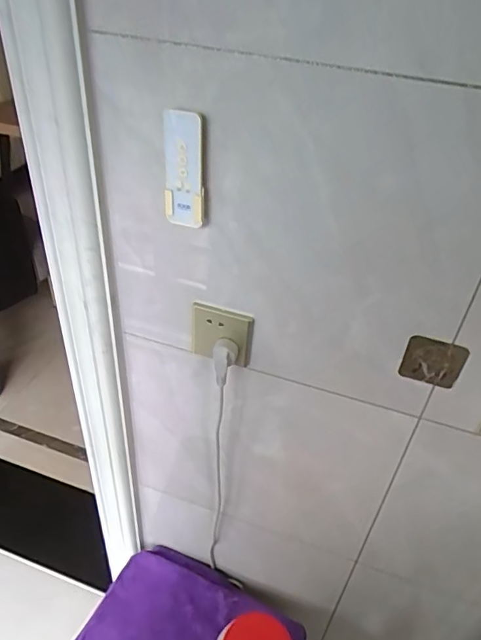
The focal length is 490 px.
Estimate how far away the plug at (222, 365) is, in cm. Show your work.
Edge pixels: (231, 340), (218, 386)
Real span across the view ≈ 6.8 cm
Span in the image = √((231 − 218)² + (386 − 340)²) = 48 px
Distance = focal length × real span / span in the image = 490 × 6.8 / 48 = 69.4 cm
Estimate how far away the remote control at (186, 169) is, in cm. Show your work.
Edge pixels: (183, 110), (186, 227)
Real span across the view ≈ 13.2 cm
Span in the image = √((186 − 183)² + (227 − 110)²) = 117 px
Distance = focal length × real span / span in the image = 490 × 13.2 / 117 = 55.3 cm
